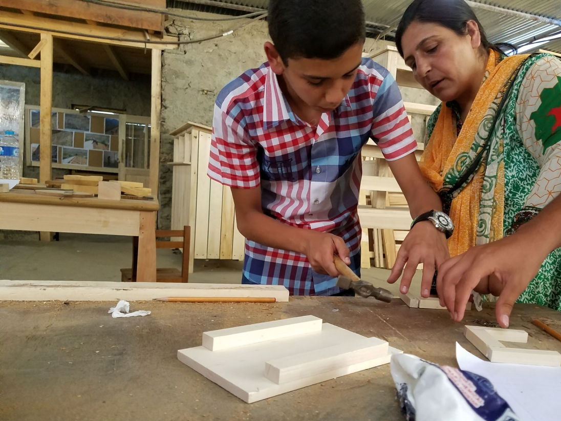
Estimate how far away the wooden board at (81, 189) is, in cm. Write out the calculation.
Endpoints: (61, 187), (97, 190)
True size ~ 22.9 cm
Size in pixels = sqrt((97 - 61)**2 + (190 - 187)**2) = 36 px
Focal length ~ 440 px
Distance from the camera = focal length * true size / size in pixels = 440 * 22.9 / 36 = 279.9 cm
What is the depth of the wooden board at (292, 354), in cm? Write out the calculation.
Endpoints: (206, 378), (388, 344)
True size ~ 31.4 cm
Size in pixels = sqrt((388 - 206)**2 + (378 - 344)**2) = 185 px
Distance from the camera = focal length * true size / size in pixels = 440 * 31.4 / 185 = 74.7 cm
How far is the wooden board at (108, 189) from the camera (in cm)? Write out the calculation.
Endpoints: (98, 191), (121, 191)
True size ~ 13.3 cm
Size in pixels = 121 - 98 = 23 px
Distance from the camera = focal length * true size / size in pixels = 440 * 13.3 / 23 = 254.4 cm
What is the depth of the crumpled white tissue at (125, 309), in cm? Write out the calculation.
Endpoints: (109, 313), (149, 311)
True size ~ 9.2 cm
Size in pixels = sqrt((149 - 109)**2 + (313 - 311)**2) = 40 px
Distance from the camera = focal length * true size / size in pixels = 440 * 9.2 / 40 = 101.2 cm
